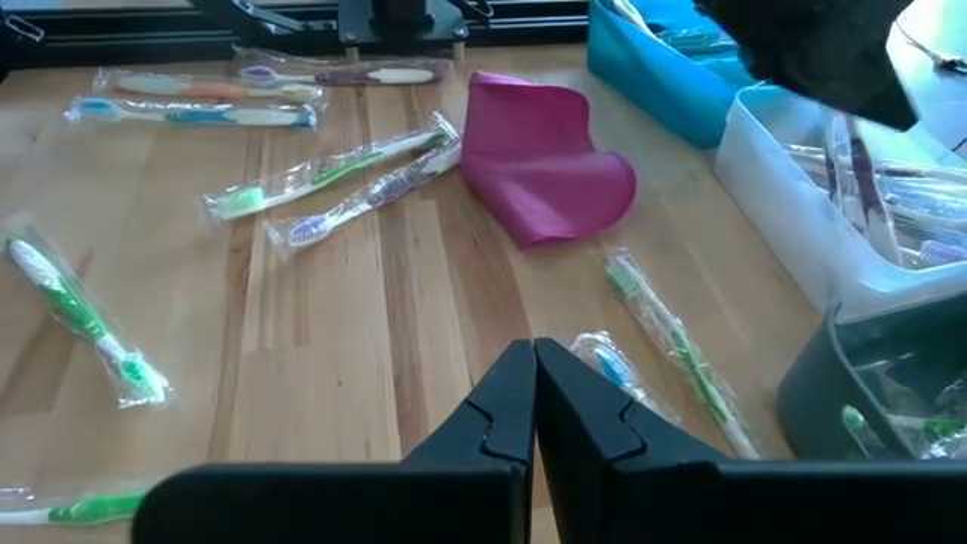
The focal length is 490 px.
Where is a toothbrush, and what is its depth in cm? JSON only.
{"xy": [88, 108], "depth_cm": 39.6}
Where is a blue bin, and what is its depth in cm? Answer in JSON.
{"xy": [683, 88], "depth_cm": 41.7}
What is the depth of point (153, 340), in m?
0.29
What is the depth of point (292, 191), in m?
0.37
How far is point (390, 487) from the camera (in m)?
0.03
